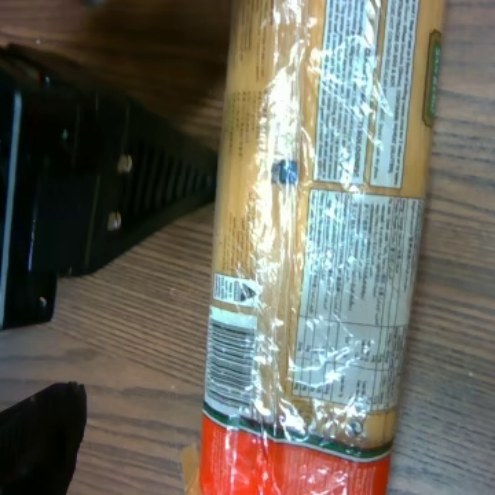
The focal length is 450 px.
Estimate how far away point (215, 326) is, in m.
0.183
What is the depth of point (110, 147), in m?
0.115
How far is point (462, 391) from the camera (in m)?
0.184
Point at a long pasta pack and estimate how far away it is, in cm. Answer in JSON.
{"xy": [334, 59], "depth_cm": 15.7}
